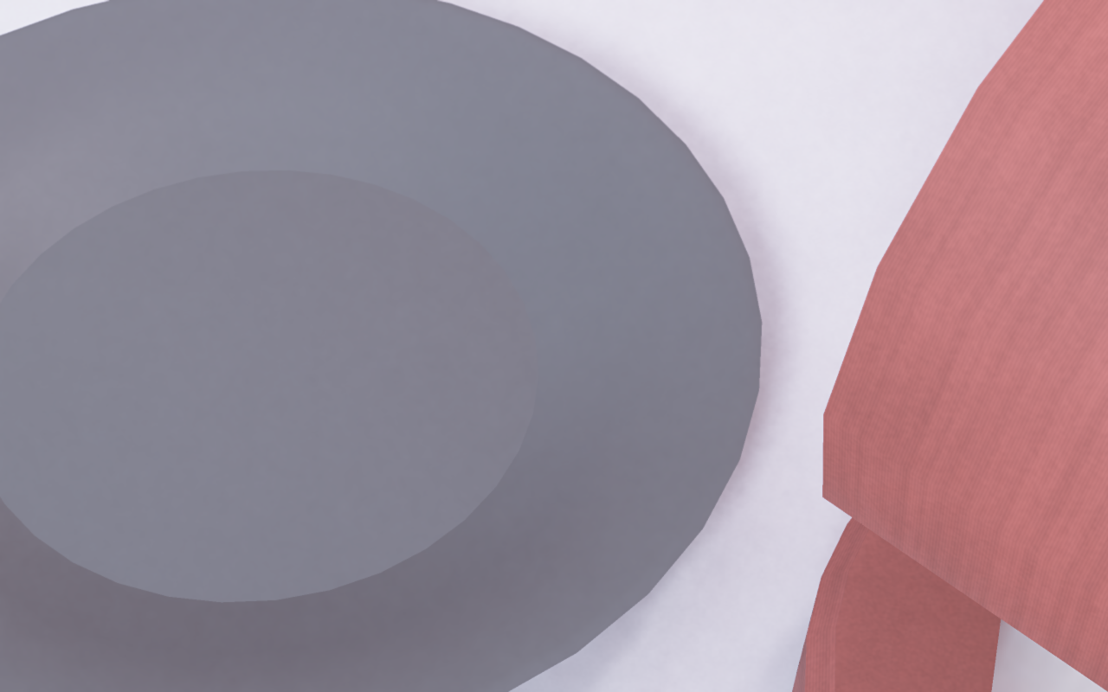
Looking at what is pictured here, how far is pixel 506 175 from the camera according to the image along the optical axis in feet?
1.28

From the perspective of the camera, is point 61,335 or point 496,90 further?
point 496,90

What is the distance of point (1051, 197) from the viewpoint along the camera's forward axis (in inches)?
8.06

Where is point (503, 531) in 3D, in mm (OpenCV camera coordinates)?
(-9, 33, 334)

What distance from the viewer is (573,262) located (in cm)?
37.5

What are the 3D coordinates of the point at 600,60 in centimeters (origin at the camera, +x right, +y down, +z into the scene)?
(1.0, -6.5, 42.9)

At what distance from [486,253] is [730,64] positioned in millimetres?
84

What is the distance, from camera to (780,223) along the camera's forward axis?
397 millimetres

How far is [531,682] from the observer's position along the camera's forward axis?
323 mm

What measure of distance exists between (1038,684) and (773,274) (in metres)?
0.14

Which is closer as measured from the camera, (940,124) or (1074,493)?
(1074,493)

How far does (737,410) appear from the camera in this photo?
336mm

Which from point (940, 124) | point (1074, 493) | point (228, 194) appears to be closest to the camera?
point (1074, 493)

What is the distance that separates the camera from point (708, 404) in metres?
0.34

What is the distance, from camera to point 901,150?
0.41 metres

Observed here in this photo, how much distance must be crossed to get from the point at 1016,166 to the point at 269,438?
0.591 ft

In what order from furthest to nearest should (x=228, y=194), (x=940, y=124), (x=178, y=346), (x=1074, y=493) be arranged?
(x=940, y=124) > (x=228, y=194) > (x=178, y=346) > (x=1074, y=493)

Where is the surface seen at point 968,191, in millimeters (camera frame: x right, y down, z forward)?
(46, -17, 209)

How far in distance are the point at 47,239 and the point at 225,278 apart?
0.04 m

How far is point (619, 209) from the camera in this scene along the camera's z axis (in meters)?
0.38

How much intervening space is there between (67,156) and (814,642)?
0.621 ft

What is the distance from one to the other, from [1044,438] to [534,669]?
11.5 centimetres

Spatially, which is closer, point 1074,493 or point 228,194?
point 1074,493
